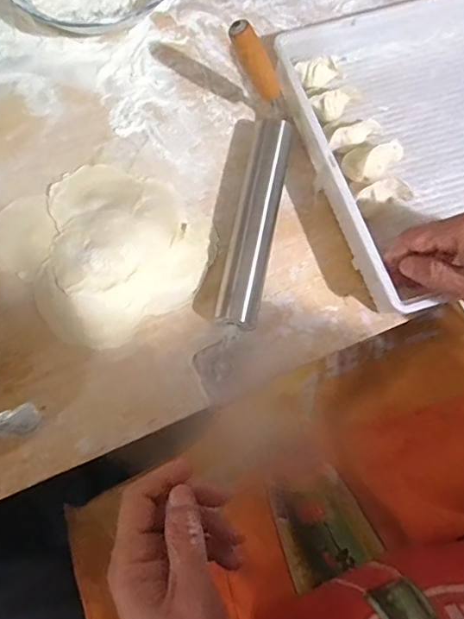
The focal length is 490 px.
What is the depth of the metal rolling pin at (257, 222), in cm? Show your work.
Edges: (276, 117), (233, 325)
Real span: about 19.5 cm
Span in pixels = sqrt((276 - 233)^2 + (325 - 117)^2) = 212 px
Depth = focal length * real span / span in pixels = 490 * 19.5 / 212 = 45.1 cm
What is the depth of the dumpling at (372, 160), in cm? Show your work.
Edges: (343, 174), (402, 148)
Real span: about 6.0 cm
Span in pixels = sqrt((402 - 343)^2 + (174 - 148)^2) = 64 px
Depth = focal length * real span / span in pixels = 490 * 6.0 / 64 = 45.9 cm
